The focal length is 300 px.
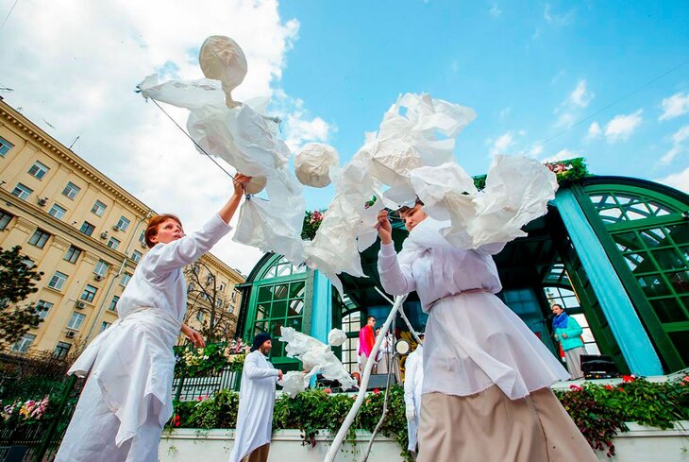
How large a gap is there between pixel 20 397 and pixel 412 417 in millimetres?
8457

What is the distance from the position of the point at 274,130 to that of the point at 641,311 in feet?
19.9

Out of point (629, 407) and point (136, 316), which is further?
point (629, 407)

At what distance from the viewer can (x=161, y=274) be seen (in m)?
1.44

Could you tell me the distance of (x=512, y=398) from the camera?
1013 mm

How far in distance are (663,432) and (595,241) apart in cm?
326

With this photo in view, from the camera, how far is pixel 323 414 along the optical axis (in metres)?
3.99

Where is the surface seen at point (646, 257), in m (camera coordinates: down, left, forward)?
(0.44, -5.01, 4.95)

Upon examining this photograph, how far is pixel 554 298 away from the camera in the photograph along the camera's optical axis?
8.90 m

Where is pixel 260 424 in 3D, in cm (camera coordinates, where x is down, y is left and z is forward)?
(215, 93, 332)

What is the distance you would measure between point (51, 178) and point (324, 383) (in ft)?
87.5

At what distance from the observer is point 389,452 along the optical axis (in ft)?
11.6

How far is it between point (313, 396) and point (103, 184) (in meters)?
28.1

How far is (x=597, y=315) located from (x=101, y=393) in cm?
728

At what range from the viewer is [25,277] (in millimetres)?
9750

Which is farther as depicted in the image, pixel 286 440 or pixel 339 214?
pixel 286 440

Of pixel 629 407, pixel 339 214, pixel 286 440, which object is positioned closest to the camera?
pixel 339 214

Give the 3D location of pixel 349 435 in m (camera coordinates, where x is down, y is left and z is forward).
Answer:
(2.57, -0.07, 3.77)

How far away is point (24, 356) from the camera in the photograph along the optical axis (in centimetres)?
1719

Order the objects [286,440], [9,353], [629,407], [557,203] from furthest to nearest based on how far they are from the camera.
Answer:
1. [9,353]
2. [557,203]
3. [286,440]
4. [629,407]

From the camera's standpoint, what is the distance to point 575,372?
17.4 feet

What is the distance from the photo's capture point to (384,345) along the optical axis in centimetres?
512
